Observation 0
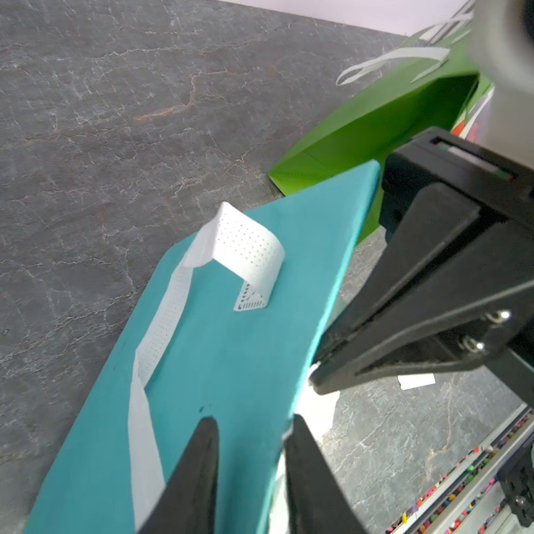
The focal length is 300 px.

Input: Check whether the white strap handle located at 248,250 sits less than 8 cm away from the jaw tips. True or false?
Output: True.
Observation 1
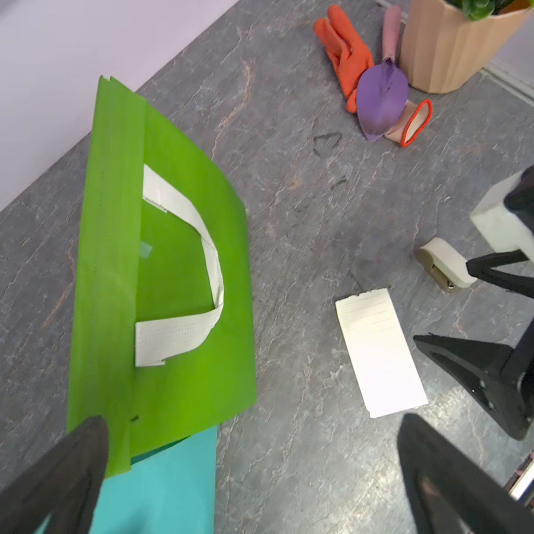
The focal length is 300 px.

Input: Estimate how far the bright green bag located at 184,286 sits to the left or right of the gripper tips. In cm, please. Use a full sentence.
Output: The off-center distance of the bright green bag located at 184,286 from the gripper centerline is 4.7 cm left.
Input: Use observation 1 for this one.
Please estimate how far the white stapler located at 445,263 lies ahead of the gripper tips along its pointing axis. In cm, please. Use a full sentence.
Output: The gripper's remaining advance to be level with the white stapler located at 445,263 is 25.0 cm.
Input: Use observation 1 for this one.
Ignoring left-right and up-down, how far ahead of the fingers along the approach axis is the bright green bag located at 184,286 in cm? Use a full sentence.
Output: The fingertips would come level with the bright green bag located at 184,286 after a forward move of 13.7 cm.
